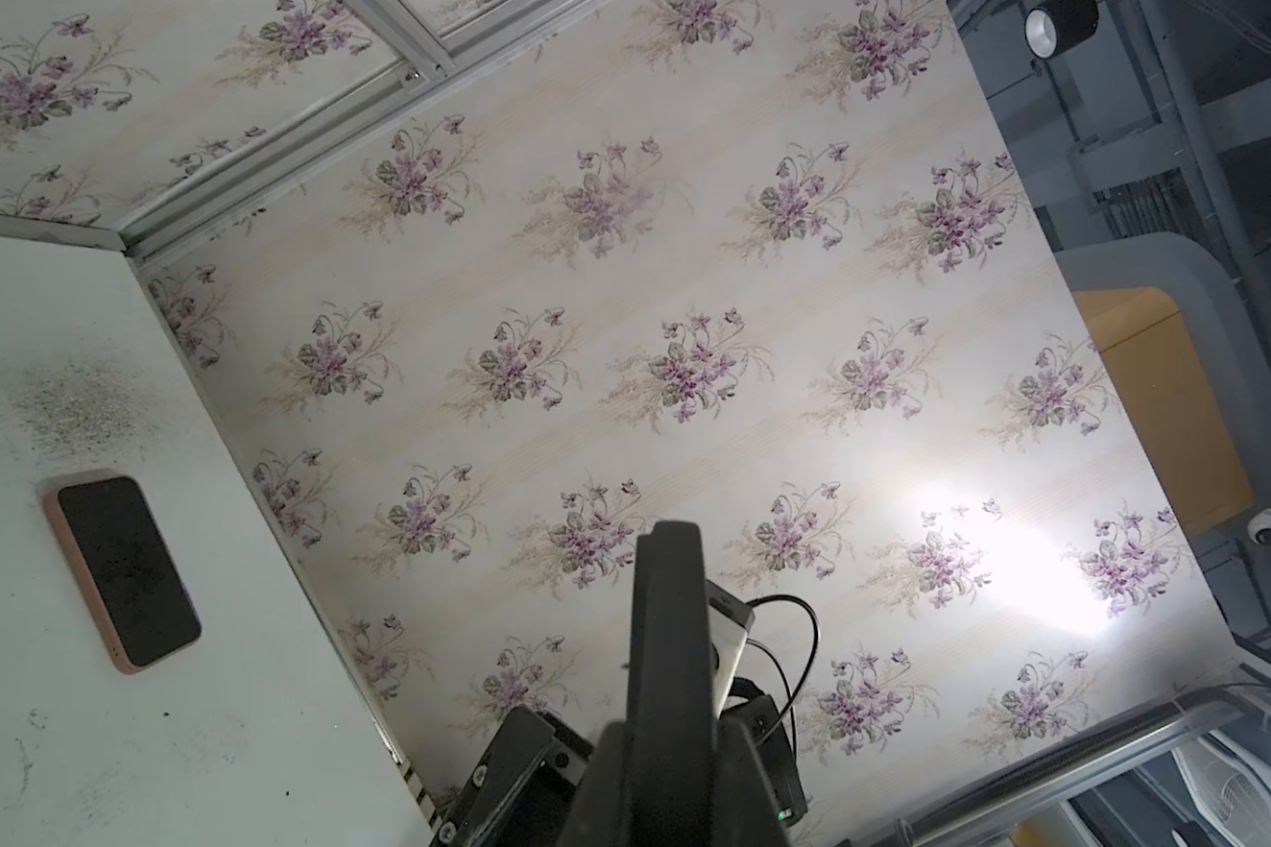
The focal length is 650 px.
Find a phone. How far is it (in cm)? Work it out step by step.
Position in the image: (101, 517)
Opposite edges: (85, 482), (164, 657)
Size in the image = √((164 - 85)² + (657 - 482)²) = 192 px
True size ≈ 14.8 cm
Depth = focal length · true size / size in the image = 650 · 14.8 / 192 = 50.1 cm
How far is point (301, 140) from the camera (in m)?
0.729
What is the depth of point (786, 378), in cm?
78.9
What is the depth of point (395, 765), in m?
0.730
